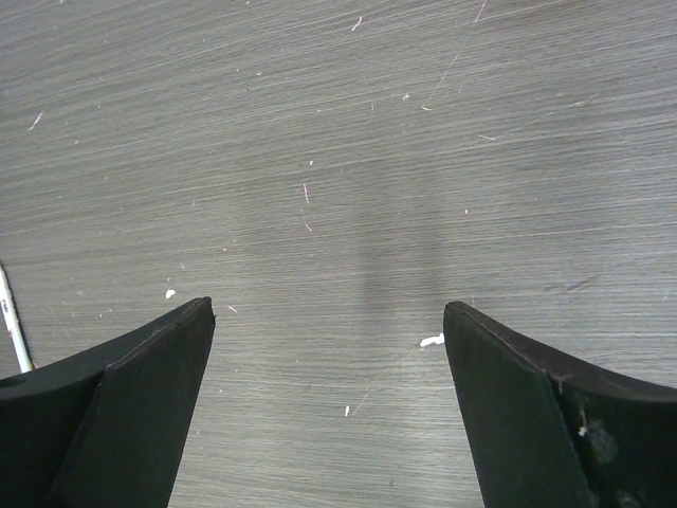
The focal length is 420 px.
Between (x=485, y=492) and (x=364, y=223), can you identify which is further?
(x=364, y=223)

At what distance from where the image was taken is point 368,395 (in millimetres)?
312

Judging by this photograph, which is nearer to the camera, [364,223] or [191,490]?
[364,223]

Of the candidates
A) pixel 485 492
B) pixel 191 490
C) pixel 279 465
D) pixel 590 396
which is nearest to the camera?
pixel 590 396

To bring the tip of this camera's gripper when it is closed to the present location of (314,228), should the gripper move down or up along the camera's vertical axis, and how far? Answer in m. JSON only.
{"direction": "up", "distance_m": 0.042}

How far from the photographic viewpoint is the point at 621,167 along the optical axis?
0.264 meters

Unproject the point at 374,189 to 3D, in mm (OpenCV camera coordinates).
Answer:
(32, -52, 313)

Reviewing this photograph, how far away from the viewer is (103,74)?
397 millimetres

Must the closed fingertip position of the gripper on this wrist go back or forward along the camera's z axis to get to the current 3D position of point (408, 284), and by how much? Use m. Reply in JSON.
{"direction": "forward", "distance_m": 0.155}

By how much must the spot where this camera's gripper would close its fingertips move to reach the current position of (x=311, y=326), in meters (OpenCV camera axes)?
(-0.015, 0.035, 0.178)

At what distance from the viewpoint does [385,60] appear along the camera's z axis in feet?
1.024

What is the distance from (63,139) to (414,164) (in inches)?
13.72

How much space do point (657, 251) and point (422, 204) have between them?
149mm

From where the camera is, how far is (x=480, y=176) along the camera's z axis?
290 mm

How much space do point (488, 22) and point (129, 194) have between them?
0.331m

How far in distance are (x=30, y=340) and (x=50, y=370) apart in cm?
42.7

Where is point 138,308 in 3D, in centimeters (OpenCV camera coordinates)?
(-17.8, 4.5, 37.9)

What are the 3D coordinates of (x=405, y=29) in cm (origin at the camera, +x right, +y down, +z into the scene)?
(5.4, -17.1, 30.8)

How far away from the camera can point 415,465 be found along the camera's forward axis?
11.85 inches

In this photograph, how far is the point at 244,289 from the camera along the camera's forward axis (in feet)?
1.133

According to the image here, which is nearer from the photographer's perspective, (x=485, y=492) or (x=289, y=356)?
(x=485, y=492)

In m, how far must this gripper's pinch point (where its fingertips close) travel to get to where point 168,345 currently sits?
0.057

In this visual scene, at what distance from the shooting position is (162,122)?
37.4cm

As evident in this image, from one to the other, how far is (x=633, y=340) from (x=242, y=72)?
1.150ft

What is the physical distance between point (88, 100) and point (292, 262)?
0.270m

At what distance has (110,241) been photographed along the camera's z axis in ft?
1.280

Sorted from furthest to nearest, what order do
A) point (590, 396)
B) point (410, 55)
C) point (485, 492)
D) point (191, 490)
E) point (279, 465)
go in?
point (191, 490)
point (279, 465)
point (410, 55)
point (485, 492)
point (590, 396)
